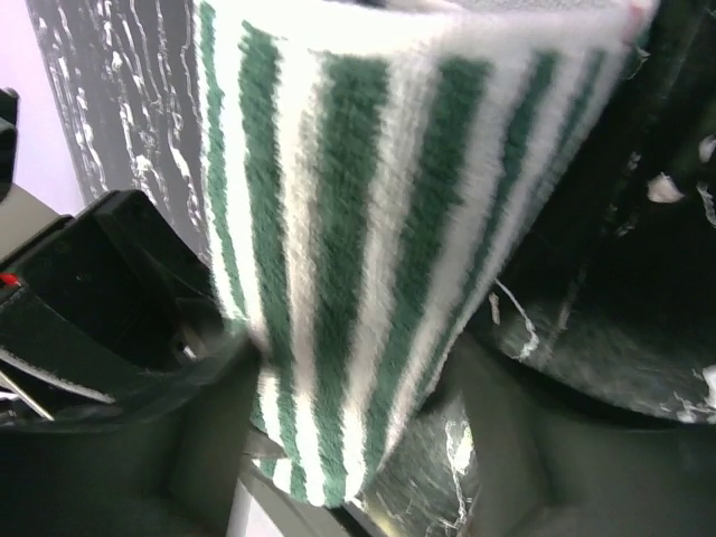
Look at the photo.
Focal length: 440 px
Please tell me the depth of the towel at [370, 223] as seen from the camera. In inches, please.

3.4 inches

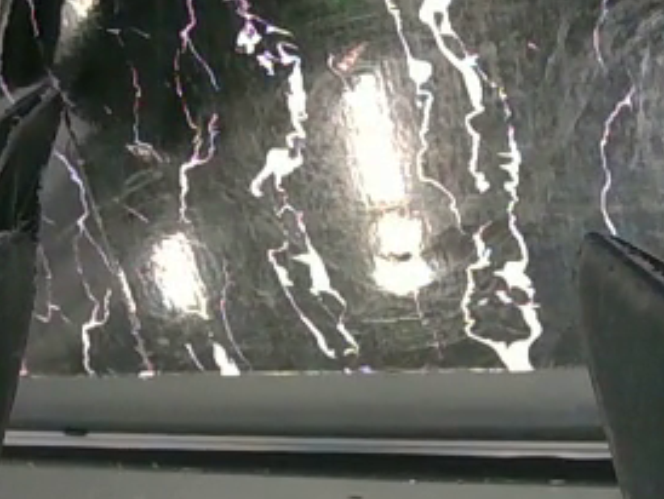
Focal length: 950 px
Please tell me the depth of the metal rail at [304, 446] as seen from the camera. In inches, please.

14.0 inches

